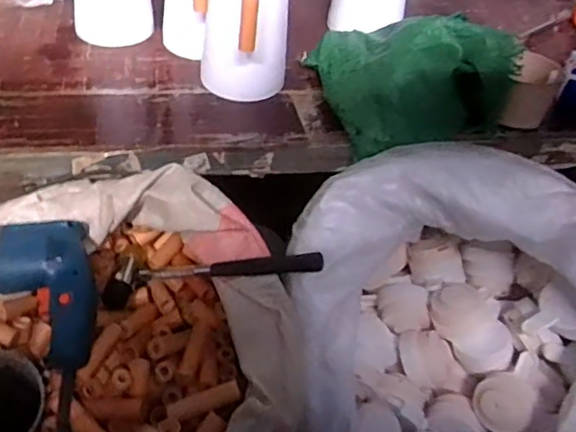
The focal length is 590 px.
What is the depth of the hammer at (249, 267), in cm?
70.5
